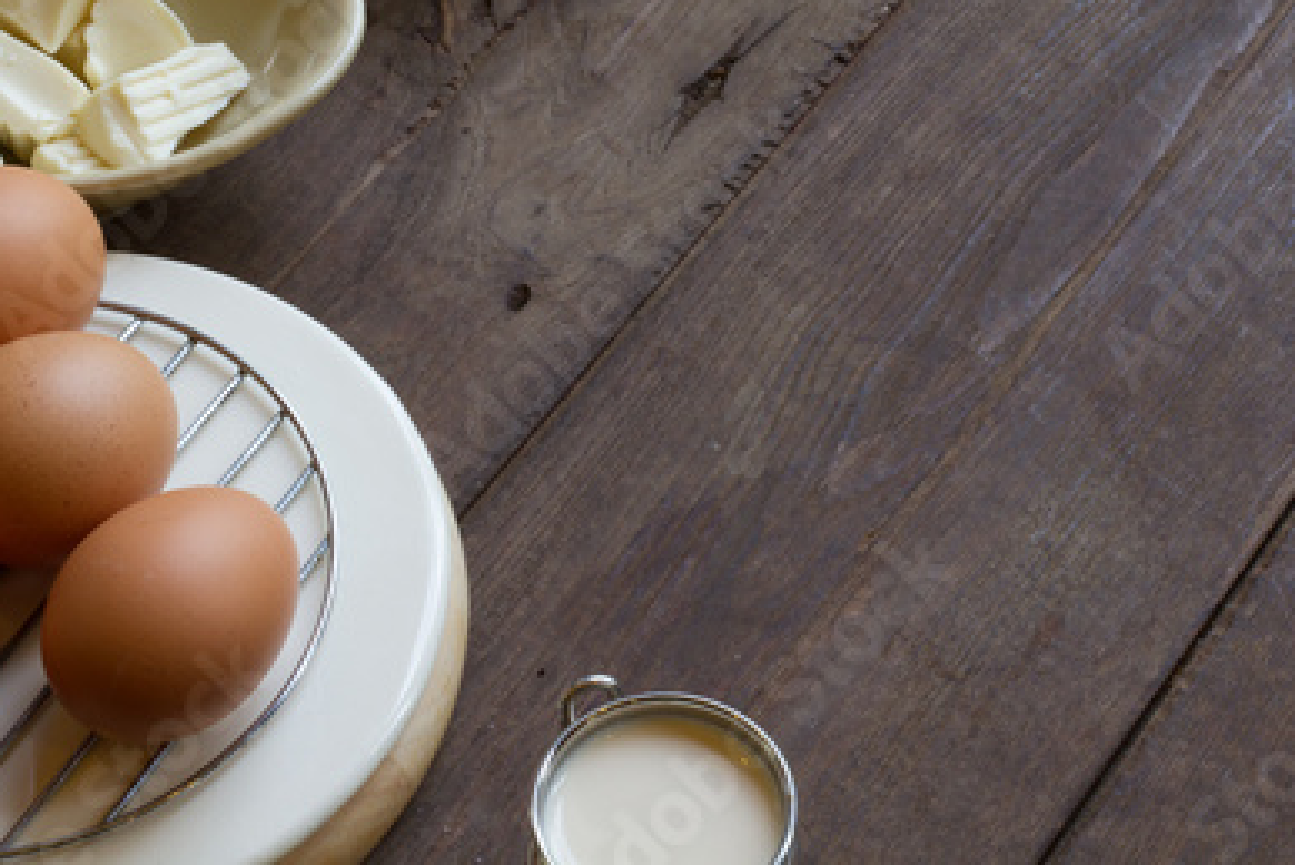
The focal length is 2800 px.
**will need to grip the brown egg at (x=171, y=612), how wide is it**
0.042 m

